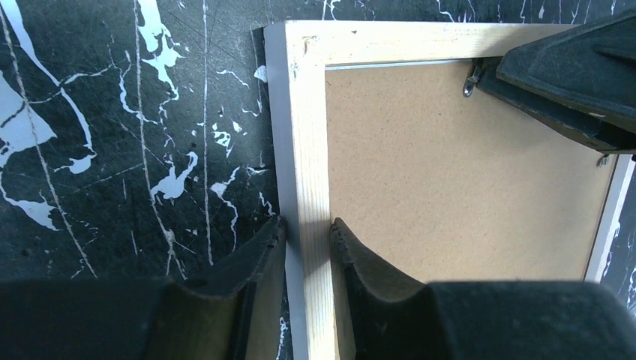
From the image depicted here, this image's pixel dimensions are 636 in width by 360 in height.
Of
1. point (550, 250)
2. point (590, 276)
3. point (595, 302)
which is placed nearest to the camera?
point (595, 302)

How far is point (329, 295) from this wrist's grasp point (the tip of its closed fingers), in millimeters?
38

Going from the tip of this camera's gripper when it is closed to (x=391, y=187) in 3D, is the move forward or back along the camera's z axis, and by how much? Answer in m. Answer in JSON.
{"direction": "forward", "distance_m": 0.022}

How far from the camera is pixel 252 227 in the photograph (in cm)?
14.4

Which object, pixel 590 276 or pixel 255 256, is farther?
pixel 590 276

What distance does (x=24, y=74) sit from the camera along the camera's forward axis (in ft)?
0.309

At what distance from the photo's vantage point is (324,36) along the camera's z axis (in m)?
0.118

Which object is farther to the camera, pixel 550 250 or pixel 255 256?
pixel 550 250

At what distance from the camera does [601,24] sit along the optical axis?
5.35 inches

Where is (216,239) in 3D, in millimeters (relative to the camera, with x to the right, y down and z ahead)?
(-41, 24, 138)

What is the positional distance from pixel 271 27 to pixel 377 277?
94 mm

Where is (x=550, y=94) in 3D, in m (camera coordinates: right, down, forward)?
(0.107, -0.040, 0.144)

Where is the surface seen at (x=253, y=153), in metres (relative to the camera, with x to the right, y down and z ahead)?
(-0.024, -0.012, 0.135)

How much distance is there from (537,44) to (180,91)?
15.4cm

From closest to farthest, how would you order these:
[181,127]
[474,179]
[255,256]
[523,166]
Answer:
[255,256]
[181,127]
[474,179]
[523,166]

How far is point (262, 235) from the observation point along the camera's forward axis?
4.50 inches

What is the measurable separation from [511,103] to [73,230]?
0.688 ft

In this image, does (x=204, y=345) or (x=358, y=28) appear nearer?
(x=204, y=345)

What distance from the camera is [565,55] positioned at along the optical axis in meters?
0.140

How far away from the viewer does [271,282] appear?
0.089 metres

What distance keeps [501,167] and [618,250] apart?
0.316 m

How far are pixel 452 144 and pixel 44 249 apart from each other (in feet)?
0.633

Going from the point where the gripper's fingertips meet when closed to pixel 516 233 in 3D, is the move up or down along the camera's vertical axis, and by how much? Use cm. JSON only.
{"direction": "down", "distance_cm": 2.2}

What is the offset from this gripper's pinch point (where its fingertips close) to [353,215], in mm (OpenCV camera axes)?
(23, -1, 15)

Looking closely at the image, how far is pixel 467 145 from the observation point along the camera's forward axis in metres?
0.192

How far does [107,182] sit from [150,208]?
0.68 inches

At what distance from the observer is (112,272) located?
12.1 cm
